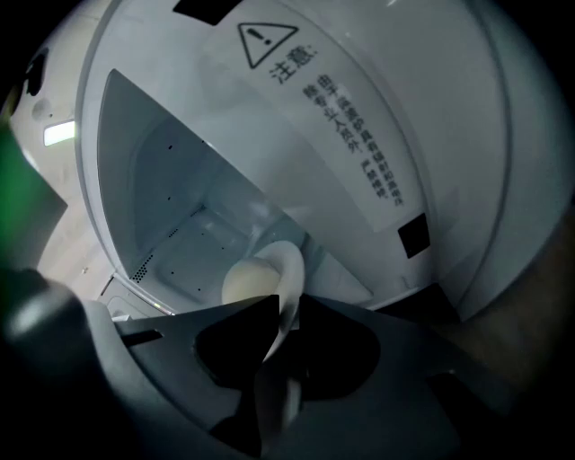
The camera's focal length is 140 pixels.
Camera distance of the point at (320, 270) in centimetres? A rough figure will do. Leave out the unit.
12
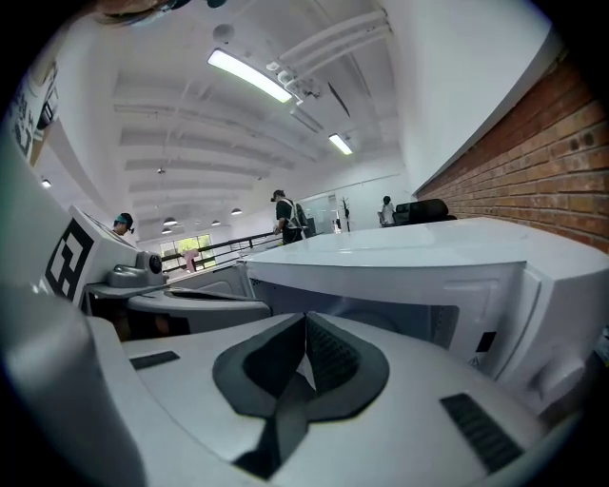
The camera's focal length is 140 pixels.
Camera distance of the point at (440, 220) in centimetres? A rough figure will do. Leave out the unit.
90
